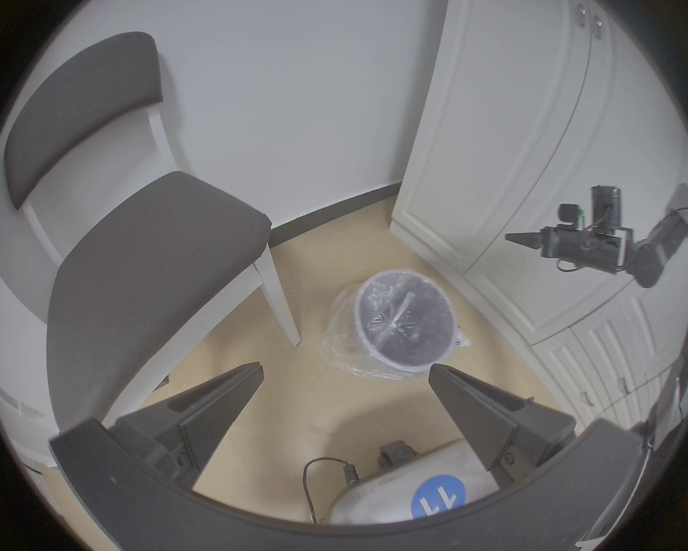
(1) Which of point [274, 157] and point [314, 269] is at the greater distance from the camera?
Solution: point [314, 269]
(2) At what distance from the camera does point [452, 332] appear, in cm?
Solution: 35.2 cm
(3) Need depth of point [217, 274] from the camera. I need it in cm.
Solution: 14.9 cm
